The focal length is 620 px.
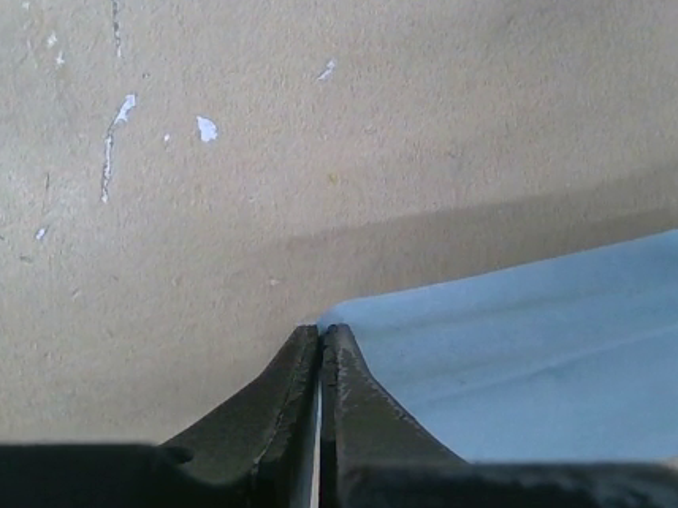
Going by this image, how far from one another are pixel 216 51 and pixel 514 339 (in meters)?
0.118

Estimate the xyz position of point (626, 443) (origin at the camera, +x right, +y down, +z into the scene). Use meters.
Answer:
(0.095, 0.062, 0.200)

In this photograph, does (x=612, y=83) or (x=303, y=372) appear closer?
(x=303, y=372)

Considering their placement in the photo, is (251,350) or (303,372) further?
(251,350)

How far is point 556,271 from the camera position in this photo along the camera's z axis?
178 mm

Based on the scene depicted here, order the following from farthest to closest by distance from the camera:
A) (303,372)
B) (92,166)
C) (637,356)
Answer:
(637,356), (92,166), (303,372)

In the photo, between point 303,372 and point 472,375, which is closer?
point 303,372

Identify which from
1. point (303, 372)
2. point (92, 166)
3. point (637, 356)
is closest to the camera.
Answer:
point (303, 372)

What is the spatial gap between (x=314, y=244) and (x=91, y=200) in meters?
0.063

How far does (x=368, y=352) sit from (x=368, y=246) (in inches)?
1.23

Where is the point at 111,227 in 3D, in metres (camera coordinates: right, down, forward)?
(-0.063, -0.008, 0.172)

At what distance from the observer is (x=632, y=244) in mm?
174

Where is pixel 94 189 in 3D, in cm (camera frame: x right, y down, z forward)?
(-6.7, -1.8, 17.0)

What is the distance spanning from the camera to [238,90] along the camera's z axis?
16.9 cm

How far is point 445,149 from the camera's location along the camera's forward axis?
0.178 m

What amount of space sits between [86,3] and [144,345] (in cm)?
9.4

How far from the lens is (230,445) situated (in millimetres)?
78

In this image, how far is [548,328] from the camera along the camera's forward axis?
0.594ft

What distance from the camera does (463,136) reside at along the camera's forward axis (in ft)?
0.582

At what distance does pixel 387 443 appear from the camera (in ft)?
0.258

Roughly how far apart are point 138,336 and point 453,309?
0.090m

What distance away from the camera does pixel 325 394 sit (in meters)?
0.100

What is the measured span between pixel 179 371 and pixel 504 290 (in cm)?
9.7
